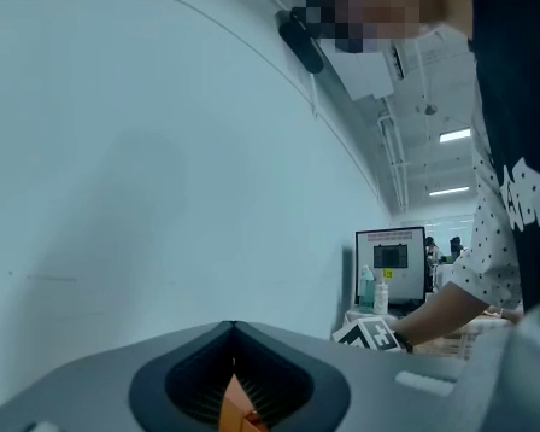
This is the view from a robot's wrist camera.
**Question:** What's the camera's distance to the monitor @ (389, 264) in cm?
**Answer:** 101.0 cm

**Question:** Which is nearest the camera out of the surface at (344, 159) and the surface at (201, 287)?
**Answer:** the surface at (201, 287)

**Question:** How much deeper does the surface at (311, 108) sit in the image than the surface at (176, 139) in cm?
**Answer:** 83.5 cm

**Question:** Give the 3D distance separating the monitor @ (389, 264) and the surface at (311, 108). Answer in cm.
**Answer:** 115.4 cm

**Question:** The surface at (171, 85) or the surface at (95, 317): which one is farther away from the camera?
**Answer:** the surface at (171, 85)

